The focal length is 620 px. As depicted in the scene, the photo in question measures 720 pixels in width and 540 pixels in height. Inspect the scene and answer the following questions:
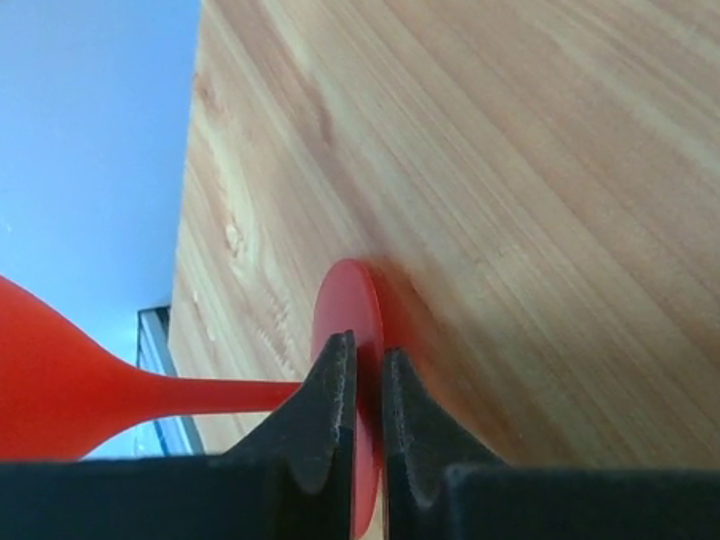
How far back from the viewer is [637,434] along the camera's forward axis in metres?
0.10

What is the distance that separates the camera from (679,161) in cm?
8.9

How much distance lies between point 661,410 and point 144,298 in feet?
1.40

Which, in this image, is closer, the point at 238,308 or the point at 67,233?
the point at 238,308

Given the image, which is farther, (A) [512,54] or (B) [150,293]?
(B) [150,293]

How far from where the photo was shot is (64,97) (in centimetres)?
32.5

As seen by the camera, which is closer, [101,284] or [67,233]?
[67,233]

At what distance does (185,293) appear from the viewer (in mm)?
355

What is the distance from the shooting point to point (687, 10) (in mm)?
85

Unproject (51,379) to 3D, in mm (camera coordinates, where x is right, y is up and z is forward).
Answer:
(-68, -24, 137)

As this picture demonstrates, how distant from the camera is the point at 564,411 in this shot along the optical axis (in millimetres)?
116

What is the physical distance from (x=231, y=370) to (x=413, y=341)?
0.17 m

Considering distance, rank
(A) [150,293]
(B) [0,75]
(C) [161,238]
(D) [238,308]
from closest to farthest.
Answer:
(D) [238,308]
(B) [0,75]
(C) [161,238]
(A) [150,293]

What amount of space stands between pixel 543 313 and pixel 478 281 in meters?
0.02

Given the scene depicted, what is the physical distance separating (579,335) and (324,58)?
10.8 cm

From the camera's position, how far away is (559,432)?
4.64 inches

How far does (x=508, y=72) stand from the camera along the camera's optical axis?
11.6 cm

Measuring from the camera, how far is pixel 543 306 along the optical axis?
0.382ft

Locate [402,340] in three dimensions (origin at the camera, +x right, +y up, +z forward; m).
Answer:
(0.011, -0.018, 0.162)

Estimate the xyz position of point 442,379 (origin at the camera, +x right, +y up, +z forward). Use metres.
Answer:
(0.020, -0.027, 0.150)

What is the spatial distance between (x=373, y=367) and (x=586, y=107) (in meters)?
0.07

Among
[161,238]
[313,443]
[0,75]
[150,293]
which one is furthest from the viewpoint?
[150,293]

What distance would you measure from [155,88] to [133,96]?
0.01m
